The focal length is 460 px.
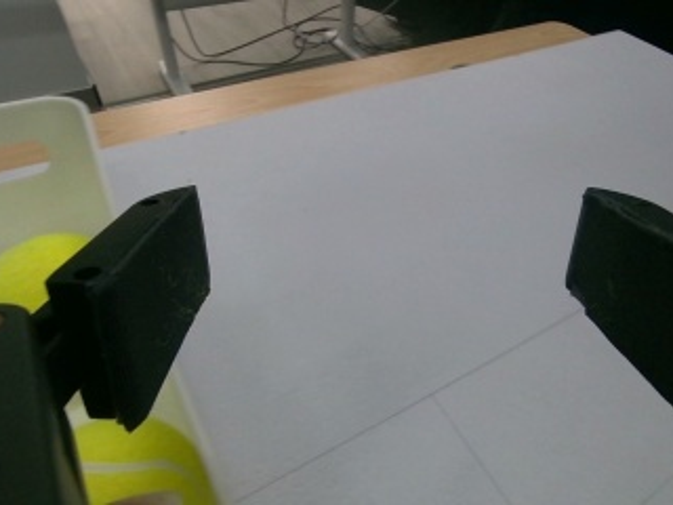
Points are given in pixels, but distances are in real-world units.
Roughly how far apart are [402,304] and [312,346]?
2.47 inches

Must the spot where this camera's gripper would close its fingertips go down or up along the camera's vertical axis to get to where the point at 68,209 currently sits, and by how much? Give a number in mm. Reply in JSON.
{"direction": "up", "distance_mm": 22}

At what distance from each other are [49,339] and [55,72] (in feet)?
6.134

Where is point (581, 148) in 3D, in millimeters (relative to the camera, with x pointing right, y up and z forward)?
(226, 96, 408)

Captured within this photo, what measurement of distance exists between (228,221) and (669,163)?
392mm

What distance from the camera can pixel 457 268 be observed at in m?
0.304

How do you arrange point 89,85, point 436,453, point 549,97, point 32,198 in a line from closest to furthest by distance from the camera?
point 436,453
point 32,198
point 549,97
point 89,85

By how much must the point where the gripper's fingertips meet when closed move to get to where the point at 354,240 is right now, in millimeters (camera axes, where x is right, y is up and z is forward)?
(3, 3, 212)

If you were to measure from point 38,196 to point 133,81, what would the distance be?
6.000ft

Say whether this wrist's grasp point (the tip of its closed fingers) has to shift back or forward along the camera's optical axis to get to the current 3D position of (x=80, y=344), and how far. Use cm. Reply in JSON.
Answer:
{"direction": "back", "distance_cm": 3.6}

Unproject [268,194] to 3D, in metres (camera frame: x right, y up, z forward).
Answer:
(-0.052, 0.044, 0.352)

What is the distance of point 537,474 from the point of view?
21.3cm

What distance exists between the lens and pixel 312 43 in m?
2.171

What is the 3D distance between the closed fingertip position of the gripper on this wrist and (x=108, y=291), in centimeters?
5.9

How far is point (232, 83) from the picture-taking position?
188.4 cm

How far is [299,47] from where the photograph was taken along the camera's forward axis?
2.136 meters

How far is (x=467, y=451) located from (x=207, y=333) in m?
0.155

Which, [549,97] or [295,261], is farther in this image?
[549,97]

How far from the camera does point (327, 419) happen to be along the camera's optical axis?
23.2cm

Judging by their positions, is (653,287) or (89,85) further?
(89,85)

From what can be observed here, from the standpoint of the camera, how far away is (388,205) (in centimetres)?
34.6

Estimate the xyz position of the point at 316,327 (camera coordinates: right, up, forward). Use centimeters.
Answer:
(-1.1, -4.4, 27.1)

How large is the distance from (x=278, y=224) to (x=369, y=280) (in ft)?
0.265

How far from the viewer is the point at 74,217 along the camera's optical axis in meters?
0.297

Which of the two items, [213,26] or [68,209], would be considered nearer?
[68,209]

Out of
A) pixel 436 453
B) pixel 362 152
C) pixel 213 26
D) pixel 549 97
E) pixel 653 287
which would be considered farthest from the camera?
pixel 213 26

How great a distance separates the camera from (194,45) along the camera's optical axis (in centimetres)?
210.5
